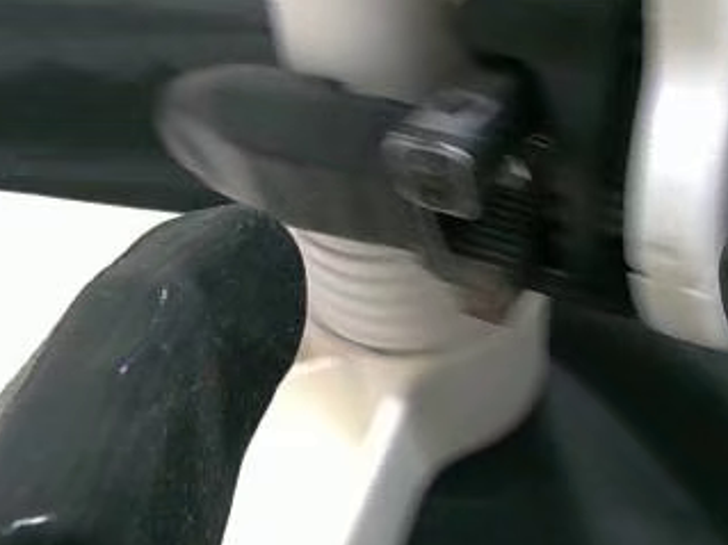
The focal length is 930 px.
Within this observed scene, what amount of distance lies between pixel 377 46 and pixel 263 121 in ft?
0.078

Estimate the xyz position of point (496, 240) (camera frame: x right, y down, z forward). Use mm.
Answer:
(20, -5, 135)

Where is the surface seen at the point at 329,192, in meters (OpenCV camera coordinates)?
(-0.005, -0.013, 0.151)

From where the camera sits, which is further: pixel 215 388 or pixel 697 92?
pixel 697 92

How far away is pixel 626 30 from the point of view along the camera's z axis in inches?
4.46

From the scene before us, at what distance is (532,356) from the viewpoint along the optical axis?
0.215m

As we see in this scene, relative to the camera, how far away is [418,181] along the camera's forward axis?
0.416 ft

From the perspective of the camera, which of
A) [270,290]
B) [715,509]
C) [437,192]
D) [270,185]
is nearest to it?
[270,290]

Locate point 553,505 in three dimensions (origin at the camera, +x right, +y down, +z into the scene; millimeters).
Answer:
(42, 50, 204)

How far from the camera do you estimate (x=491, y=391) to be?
8.22 inches

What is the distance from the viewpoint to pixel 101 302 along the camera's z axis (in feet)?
0.243

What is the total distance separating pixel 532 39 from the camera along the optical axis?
4.73 inches

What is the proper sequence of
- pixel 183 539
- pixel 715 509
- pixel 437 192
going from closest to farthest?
pixel 183 539
pixel 437 192
pixel 715 509

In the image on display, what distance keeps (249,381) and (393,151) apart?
0.051 meters

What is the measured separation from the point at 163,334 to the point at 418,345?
0.421 ft

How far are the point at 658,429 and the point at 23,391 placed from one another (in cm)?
17.4

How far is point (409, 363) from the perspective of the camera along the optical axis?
0.198 metres

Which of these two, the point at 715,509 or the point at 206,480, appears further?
the point at 715,509

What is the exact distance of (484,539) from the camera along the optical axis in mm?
201

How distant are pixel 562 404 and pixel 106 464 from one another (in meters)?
0.174

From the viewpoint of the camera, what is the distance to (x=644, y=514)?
19.8 cm

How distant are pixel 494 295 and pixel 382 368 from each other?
0.171ft
